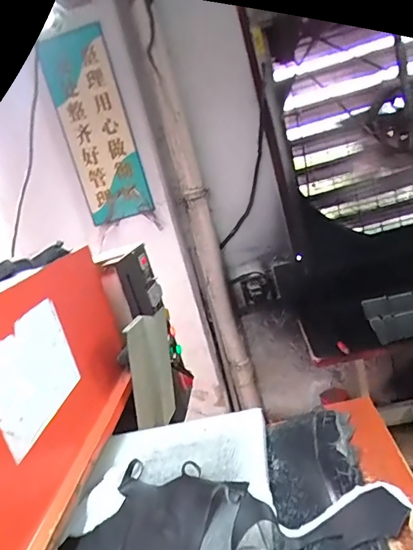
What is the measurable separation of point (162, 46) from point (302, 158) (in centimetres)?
75.0

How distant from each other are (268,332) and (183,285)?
21.37 inches

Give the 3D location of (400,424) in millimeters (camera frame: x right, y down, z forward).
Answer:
(955, 733, 2096)

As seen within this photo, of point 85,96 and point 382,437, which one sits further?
point 85,96

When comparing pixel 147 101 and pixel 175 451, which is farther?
pixel 147 101

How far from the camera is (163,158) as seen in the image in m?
1.767

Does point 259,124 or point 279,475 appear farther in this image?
point 259,124

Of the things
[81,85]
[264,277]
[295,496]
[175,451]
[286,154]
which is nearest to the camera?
[295,496]

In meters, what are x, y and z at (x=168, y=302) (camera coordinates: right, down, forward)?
(-0.179, 0.132, 2.018)

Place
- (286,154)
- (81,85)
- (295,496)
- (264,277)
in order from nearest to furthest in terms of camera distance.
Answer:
(295,496) < (81,85) < (286,154) < (264,277)

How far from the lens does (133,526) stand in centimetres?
64.1

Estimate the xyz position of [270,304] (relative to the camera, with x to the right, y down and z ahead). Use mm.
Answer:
(325, 151, 2182)

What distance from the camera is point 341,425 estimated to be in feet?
2.560

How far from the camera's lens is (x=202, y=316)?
207.5cm

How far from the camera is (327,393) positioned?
2.297m

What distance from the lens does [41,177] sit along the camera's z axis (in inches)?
67.57

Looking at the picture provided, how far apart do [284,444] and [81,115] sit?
1388mm

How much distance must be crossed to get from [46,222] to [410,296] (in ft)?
5.077

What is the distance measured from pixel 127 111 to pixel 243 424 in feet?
4.123

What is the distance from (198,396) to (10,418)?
163.5cm

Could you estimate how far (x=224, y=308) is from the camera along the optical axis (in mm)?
2091

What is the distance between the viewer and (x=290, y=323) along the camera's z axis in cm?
222.5

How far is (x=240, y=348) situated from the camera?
2.177 meters
